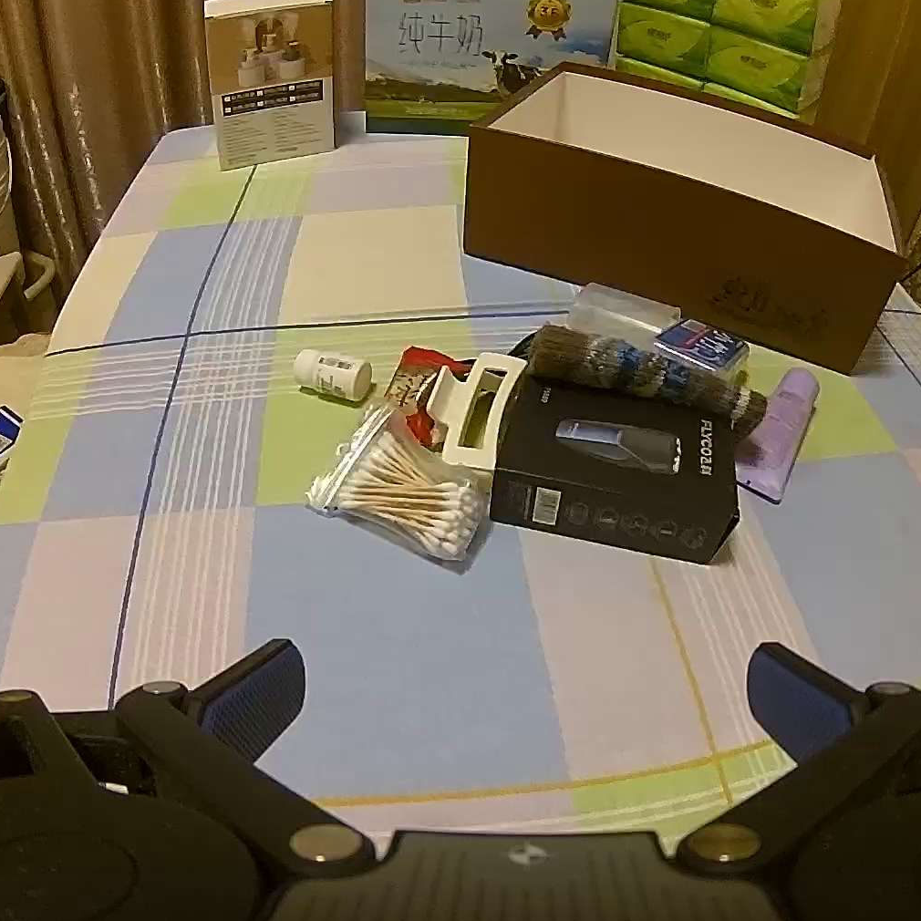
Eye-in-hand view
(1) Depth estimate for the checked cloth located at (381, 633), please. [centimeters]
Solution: About 33cm.
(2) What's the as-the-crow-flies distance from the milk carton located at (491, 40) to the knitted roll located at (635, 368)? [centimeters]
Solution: About 50cm.
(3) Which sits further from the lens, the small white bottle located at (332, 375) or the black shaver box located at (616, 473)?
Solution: The small white bottle.
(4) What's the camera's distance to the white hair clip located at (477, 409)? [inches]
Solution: About 16in.
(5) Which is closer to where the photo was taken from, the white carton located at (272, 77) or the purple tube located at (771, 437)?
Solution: The purple tube.
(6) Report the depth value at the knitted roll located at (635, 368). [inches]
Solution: About 15in.
